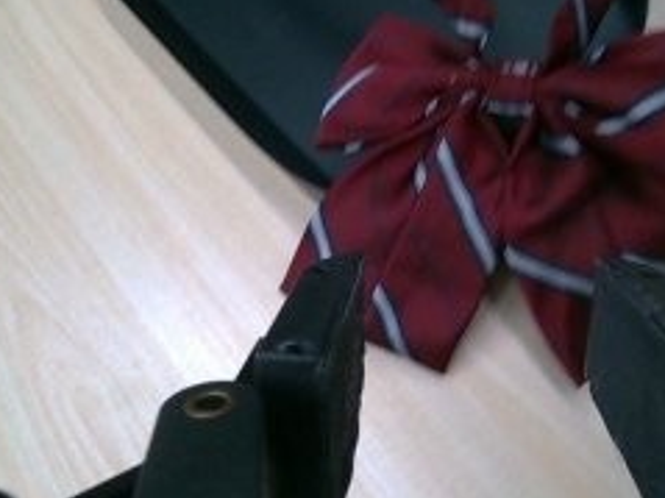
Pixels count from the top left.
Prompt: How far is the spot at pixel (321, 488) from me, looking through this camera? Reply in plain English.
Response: It's about 7.3 cm away.

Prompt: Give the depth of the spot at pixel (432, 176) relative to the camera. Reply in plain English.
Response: Its depth is about 18.4 cm.

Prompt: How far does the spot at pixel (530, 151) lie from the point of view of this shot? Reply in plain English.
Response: Roughly 17.4 cm from the viewpoint.

